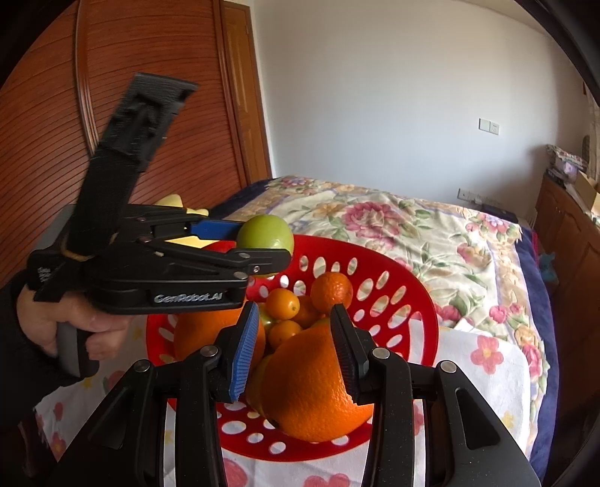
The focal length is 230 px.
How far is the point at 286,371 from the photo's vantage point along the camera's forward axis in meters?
0.11

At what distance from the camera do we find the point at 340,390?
0.318 feet

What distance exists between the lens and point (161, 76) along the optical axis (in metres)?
0.06

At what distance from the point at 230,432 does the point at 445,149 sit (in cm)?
191.6

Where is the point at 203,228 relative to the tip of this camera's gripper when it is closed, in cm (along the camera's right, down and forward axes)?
(-7.6, -5.2, 5.4)

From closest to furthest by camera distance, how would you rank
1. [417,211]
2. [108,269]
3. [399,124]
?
1. [108,269]
2. [417,211]
3. [399,124]

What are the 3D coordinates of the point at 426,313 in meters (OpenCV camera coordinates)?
(0.103, 0.051, 0.151)

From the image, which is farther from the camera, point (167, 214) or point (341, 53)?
point (341, 53)

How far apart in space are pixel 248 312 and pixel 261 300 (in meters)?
0.17

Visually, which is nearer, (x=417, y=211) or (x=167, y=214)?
(x=167, y=214)

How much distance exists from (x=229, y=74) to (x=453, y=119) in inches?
59.27

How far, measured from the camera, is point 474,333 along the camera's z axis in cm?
21.1

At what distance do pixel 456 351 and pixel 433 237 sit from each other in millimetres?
720

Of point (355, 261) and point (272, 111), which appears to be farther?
point (272, 111)

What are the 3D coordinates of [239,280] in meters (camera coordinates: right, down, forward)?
(-0.026, 0.016, 0.109)

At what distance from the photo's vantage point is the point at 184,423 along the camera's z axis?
4.3 centimetres

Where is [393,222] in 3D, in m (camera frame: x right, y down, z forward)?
(0.416, -0.106, 0.897)

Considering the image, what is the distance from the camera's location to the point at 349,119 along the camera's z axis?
1.61 meters

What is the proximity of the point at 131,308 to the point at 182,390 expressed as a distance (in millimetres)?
47

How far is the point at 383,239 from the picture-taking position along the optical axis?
0.82m

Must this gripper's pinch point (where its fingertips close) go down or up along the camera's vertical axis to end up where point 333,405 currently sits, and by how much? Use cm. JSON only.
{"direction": "down", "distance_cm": 4.2}

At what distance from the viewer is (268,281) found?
0.28 m

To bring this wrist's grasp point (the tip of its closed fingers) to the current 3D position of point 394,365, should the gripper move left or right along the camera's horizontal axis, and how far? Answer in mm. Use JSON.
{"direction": "right", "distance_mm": 35}

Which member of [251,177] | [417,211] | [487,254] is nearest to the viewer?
[487,254]

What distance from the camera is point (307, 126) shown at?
182.3cm

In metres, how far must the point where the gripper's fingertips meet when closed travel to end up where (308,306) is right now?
0.12

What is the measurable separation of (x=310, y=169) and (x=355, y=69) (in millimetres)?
1023
